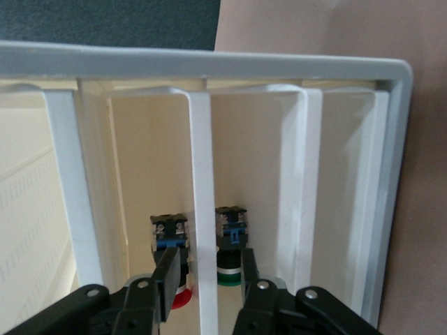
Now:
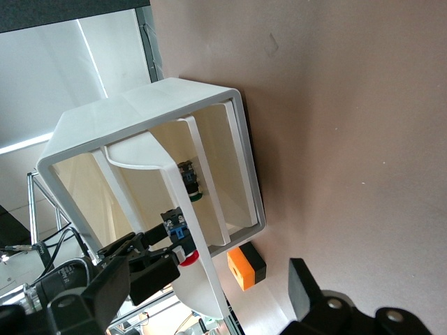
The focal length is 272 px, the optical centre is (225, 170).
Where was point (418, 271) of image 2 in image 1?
out of view
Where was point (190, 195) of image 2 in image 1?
[222, 269]
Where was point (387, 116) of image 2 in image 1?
out of view
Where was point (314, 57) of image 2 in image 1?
out of view
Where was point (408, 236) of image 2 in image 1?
out of view
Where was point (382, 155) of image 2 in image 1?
out of view
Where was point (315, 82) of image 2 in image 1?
out of view
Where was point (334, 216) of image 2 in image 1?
out of view
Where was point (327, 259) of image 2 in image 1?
out of view
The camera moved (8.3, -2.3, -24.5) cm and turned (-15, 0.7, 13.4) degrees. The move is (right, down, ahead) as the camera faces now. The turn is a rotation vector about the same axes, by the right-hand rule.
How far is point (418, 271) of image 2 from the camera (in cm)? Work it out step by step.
Match in image 1: out of view, so can't triangulate
Depth by eye ≈ 24.4 cm
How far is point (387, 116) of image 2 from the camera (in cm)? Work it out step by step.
Match in image 1: out of view, so can't triangulate
Depth by eye ≈ 21.5 cm
